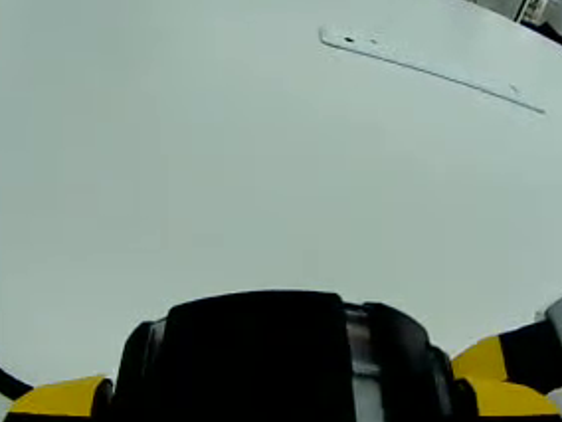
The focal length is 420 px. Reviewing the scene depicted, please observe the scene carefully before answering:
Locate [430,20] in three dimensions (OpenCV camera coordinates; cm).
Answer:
(24.4, -31.2, 60.5)

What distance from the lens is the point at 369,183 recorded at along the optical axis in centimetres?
25.3

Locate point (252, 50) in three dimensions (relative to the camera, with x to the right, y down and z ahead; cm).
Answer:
(-2.7, -14.3, 35.5)

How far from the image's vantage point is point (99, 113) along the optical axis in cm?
24.4

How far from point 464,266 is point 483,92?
297 millimetres

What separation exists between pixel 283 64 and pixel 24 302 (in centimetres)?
28.0

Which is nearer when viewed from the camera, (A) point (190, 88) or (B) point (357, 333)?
(B) point (357, 333)

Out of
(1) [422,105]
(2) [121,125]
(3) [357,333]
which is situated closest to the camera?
(3) [357,333]

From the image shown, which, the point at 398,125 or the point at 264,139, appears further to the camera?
the point at 398,125

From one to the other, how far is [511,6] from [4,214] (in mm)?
3150

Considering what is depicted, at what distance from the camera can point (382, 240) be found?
220 mm

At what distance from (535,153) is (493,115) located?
2.45 inches

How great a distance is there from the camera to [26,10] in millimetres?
341

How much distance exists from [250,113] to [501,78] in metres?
0.39

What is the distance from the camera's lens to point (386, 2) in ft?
2.02

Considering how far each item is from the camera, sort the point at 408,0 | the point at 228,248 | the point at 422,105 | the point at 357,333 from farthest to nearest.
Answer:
1. the point at 408,0
2. the point at 422,105
3. the point at 228,248
4. the point at 357,333

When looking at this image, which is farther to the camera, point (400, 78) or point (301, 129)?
point (400, 78)

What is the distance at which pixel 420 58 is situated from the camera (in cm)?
44.7

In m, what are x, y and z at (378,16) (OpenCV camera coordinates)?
(0.137, -0.274, 0.534)

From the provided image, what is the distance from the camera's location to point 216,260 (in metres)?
0.19

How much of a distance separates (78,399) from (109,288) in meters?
0.09

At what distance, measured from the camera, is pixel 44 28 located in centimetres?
31.5

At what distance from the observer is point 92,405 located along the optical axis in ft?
0.27
